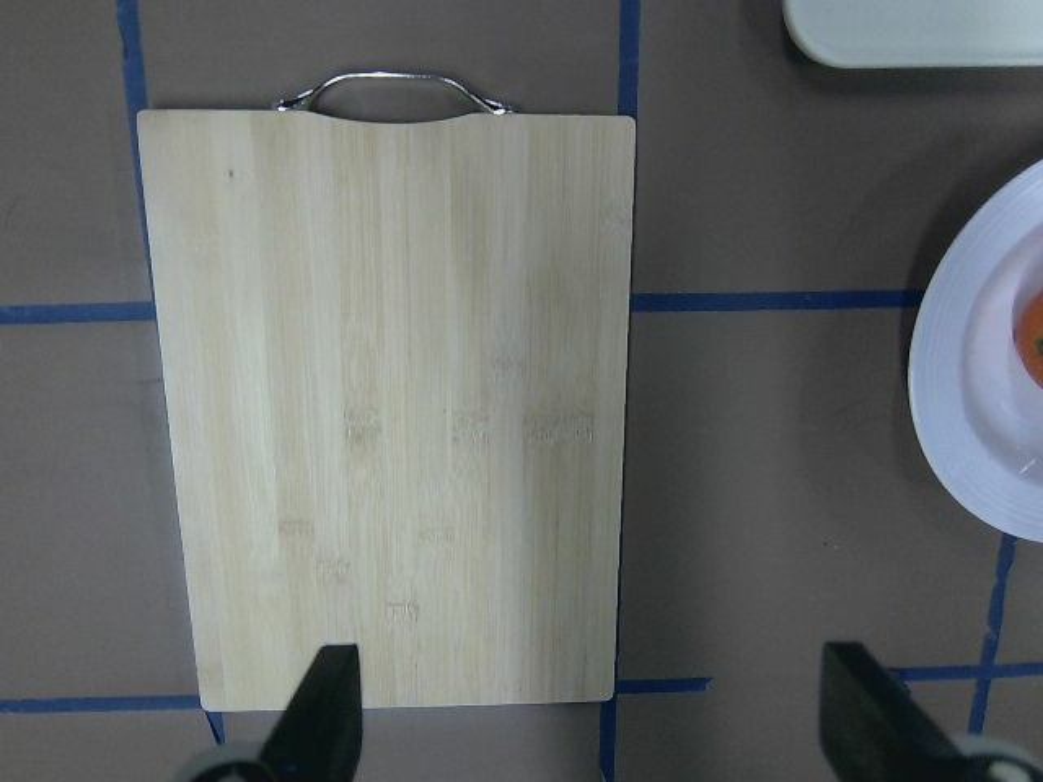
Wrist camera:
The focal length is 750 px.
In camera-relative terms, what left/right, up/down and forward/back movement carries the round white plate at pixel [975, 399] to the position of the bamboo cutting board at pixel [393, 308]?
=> 12 in left, then 2 in up, then 1 in back
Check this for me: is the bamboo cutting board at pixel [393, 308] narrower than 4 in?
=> no
